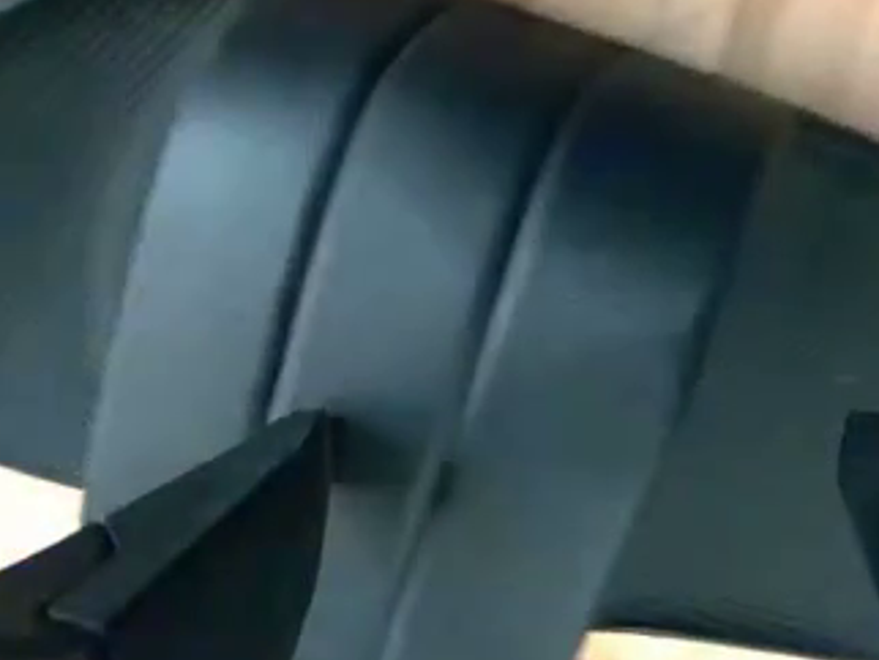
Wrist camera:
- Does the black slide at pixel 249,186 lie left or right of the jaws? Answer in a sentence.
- Aligning the TCP with the black slide at pixel 249,186 requires a shift to the left.
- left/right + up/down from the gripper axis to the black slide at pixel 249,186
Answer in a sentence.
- The sideways and vertical offset from the gripper's axis to the black slide at pixel 249,186 is 4.5 cm left and 3.1 cm up.
